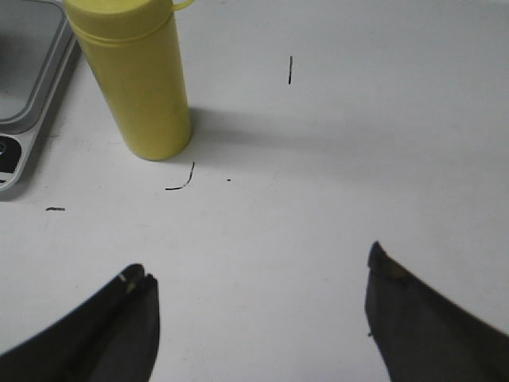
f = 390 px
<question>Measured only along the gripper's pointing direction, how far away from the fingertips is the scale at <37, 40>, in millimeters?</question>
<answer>288 mm.</answer>
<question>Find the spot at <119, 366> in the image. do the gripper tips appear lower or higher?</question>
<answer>Higher.</answer>
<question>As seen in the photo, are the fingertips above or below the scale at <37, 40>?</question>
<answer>Below.</answer>
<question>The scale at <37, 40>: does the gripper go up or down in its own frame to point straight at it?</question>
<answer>Up.</answer>
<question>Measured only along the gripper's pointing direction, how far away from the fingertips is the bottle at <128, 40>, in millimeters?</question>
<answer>148 mm.</answer>
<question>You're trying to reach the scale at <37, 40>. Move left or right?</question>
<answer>Left.</answer>
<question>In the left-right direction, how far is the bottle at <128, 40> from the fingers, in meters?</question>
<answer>Left by 0.077 m.</answer>
